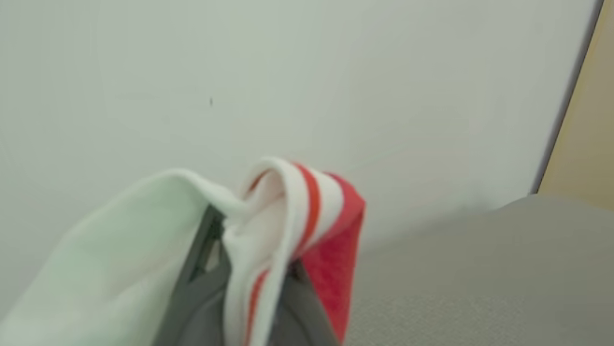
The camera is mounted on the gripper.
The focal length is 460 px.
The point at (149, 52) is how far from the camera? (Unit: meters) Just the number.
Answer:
0.508
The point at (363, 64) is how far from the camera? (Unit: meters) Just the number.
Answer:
0.806
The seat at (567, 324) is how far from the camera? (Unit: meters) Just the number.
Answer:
0.718
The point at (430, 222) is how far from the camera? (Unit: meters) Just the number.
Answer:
1.186
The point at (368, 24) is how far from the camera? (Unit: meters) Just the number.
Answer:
0.781
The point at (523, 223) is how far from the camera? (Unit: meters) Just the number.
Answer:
0.978
